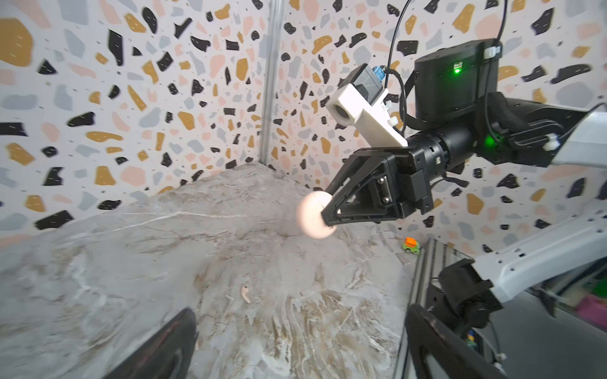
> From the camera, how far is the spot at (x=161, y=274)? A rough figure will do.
17 inches.
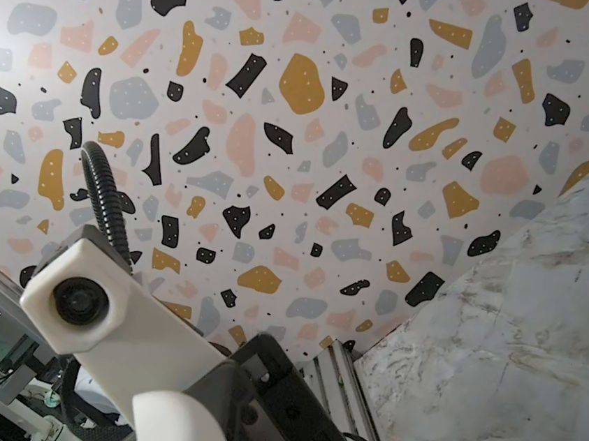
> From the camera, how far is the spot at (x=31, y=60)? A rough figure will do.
23 inches.
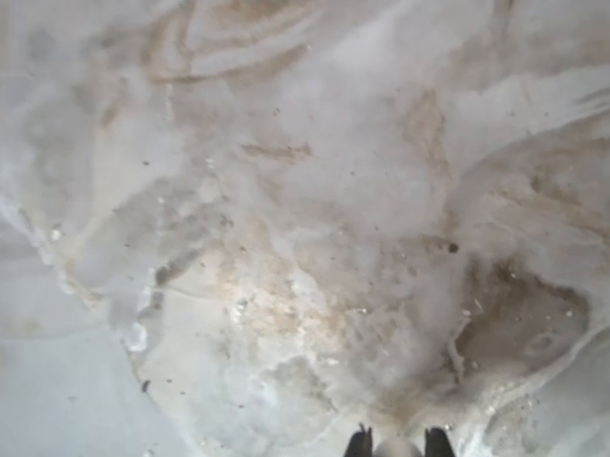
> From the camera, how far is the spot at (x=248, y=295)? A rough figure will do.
5 inches.
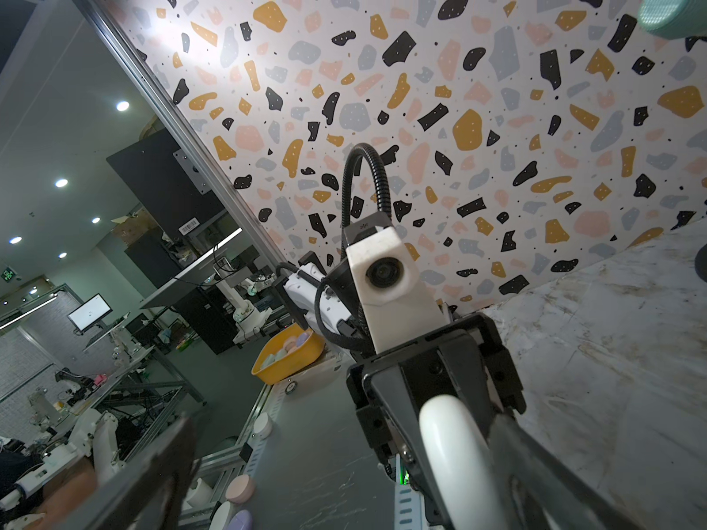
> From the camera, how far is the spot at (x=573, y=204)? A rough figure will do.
23 inches.
